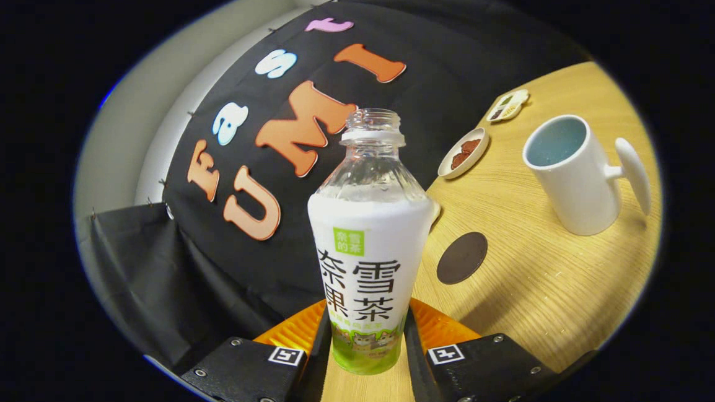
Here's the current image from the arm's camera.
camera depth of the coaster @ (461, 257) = 25.1 cm
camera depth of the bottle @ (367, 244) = 7.6 cm
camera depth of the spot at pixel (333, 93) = 66.7 cm
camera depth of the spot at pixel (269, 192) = 75.8 cm
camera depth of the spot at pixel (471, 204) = 34.0 cm
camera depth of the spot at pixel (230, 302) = 69.8 cm
